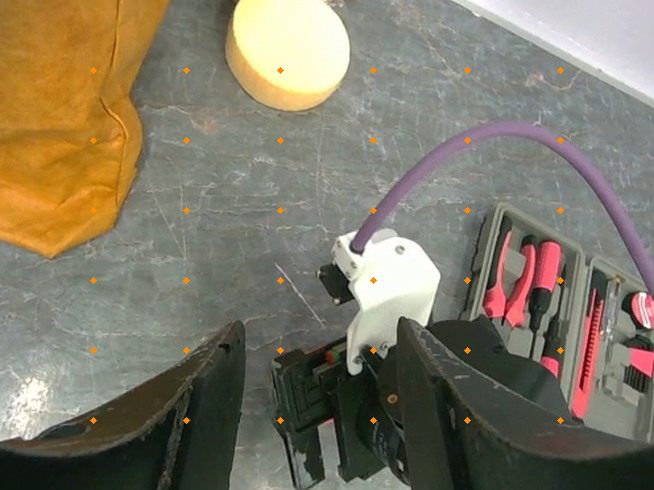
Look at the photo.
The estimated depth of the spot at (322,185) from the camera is 0.478 metres.
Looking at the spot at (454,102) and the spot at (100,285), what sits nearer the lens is the spot at (100,285).
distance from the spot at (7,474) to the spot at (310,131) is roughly 0.464 metres
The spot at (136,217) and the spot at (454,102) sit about 0.357 metres from each other.
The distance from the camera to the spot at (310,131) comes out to 0.489 metres.
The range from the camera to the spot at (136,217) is 0.407 metres.
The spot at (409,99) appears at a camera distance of 0.545 metres.
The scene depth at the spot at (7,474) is 0.042 metres.
